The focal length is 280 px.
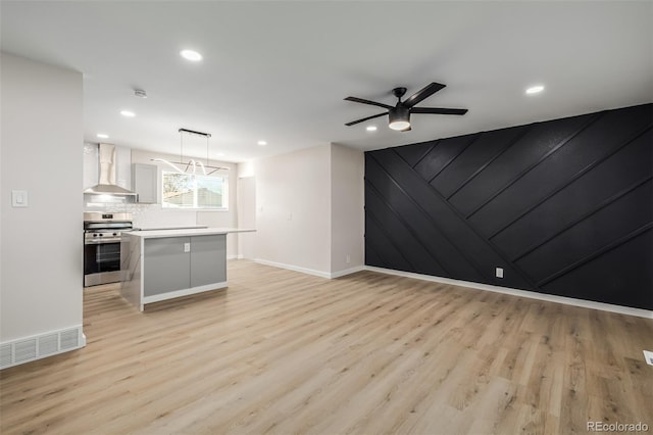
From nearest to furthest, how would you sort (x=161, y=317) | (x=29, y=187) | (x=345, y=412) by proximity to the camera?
(x=345, y=412) → (x=29, y=187) → (x=161, y=317)

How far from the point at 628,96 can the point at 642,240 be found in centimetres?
173

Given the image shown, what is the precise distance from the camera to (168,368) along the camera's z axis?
2234 mm

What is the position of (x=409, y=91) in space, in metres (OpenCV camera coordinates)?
(0.90, -1.36, 3.00)

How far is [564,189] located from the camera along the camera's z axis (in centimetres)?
385

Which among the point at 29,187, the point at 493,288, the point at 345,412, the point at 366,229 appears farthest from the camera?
the point at 366,229

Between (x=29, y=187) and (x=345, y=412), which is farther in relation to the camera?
(x=29, y=187)

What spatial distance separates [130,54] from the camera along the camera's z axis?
2.29 m

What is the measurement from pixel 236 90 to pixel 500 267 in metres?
4.53

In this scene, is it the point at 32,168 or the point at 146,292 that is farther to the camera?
the point at 146,292

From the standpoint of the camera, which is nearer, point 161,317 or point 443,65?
point 443,65

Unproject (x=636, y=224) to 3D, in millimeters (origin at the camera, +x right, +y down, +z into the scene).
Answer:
(3812, 82, 3410)

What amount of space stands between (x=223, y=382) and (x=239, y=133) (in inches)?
147

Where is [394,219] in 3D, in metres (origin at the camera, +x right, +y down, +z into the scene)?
(1.37, 0.03, 5.61)

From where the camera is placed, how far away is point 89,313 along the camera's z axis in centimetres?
341

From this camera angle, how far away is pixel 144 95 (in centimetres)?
308

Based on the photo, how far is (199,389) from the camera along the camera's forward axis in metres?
1.96

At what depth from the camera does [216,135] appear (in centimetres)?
475

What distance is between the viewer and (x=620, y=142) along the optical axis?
11.4ft

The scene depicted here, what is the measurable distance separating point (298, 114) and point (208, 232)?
7.02ft

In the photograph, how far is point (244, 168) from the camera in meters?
7.46

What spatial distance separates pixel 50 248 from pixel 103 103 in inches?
74.0

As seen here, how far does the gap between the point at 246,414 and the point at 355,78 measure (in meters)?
2.87
